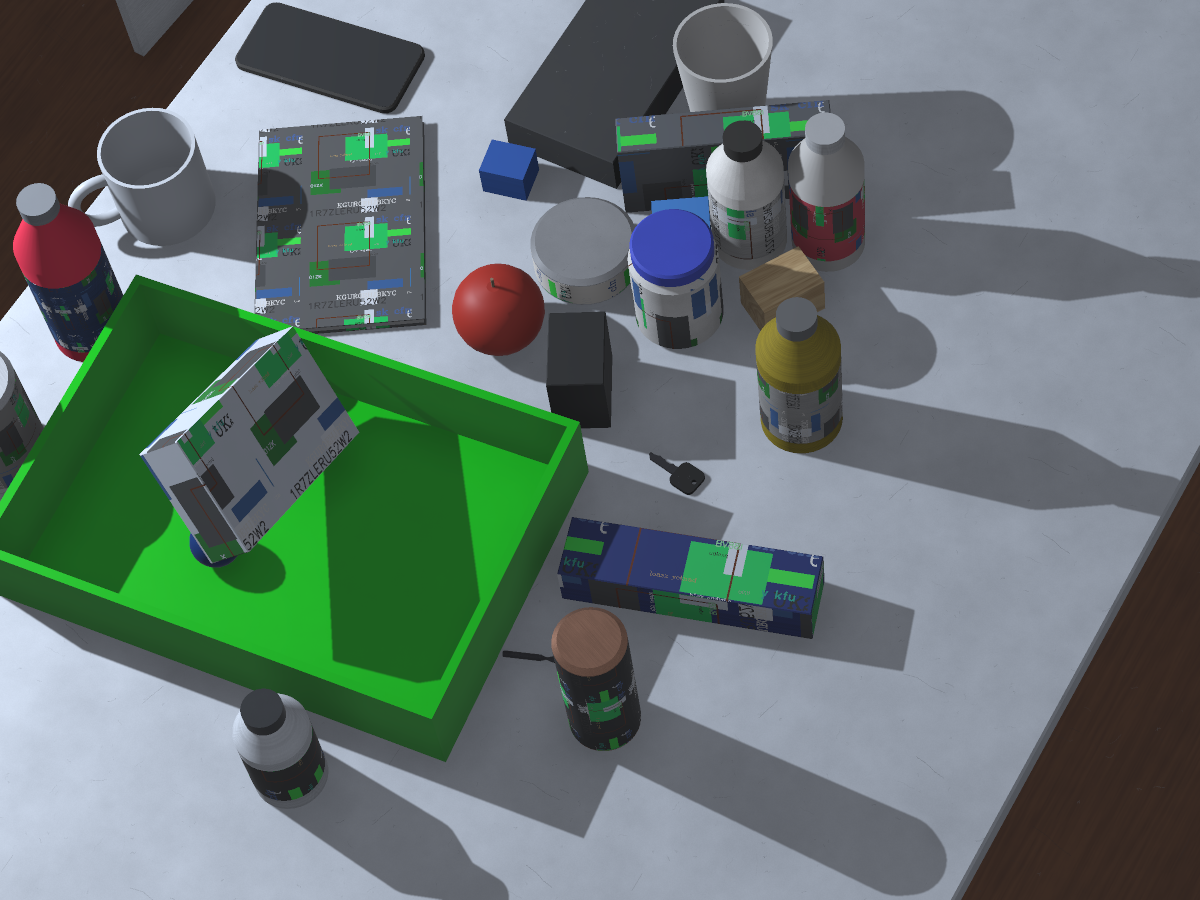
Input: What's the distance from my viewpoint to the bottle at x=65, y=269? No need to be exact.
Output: approx. 2.2 m
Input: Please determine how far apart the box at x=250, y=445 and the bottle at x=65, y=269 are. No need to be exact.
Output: approx. 0.2 m
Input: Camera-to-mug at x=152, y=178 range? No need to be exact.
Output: approx. 2.3 m
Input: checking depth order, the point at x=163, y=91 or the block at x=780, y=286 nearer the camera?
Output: the block at x=780, y=286
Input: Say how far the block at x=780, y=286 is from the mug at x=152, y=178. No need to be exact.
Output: approx. 0.5 m
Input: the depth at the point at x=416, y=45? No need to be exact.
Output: approx. 2.4 m
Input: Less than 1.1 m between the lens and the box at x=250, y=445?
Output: no
